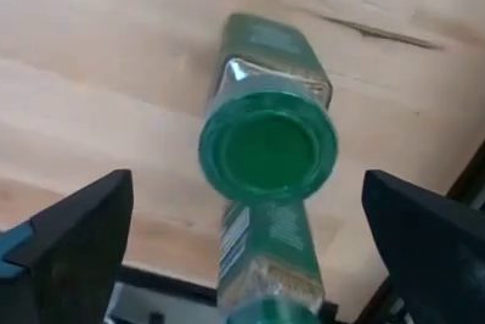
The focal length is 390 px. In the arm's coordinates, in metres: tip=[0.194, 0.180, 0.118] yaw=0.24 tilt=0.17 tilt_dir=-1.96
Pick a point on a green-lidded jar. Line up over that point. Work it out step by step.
Green-lidded jar: at (269, 152)
Spot straight below the gripper: (252, 148)
Gap right in the image: about 0.005 m
Gap up in the image: about -0.002 m
Image right, in the arm's axes = (cos(yaw), sin(yaw)) = (cos(0.24), sin(0.24)) = (0.971, 0.238)
Image up, in the arm's axes = (-sin(yaw), cos(yaw)) = (-0.238, 0.971)
Move = gap right * image right + gap up * image up = 0.005 * (0.971, 0.238) + (-0.002) * (-0.238, 0.971) = (0.005, -0.001) m
New position = tip + move = (0.194, 0.180) + (0.005, -0.001) = (0.199, 0.179) m
Distance to move = sqrt(0.005^2 + (-0.001)^2) = 0.005 m
Lined up before moving (within 0.02 m)? 0.005 < 0.02, so yes
